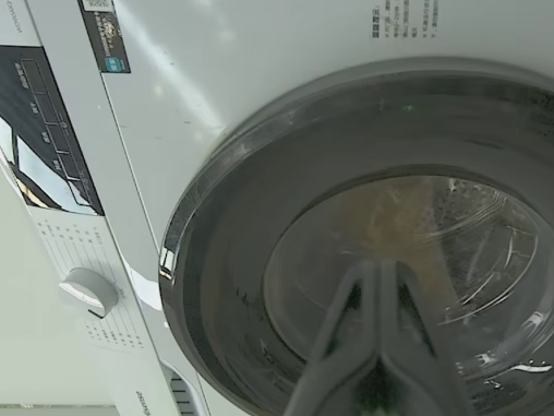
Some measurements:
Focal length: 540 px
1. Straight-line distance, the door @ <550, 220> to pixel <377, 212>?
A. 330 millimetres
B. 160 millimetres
B
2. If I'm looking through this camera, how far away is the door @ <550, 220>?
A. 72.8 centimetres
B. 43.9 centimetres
B
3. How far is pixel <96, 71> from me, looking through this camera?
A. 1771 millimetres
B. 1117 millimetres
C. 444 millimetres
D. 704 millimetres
C
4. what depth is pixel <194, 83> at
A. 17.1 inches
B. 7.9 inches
A
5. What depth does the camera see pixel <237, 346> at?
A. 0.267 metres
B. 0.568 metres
B
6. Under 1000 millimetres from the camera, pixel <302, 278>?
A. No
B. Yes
B
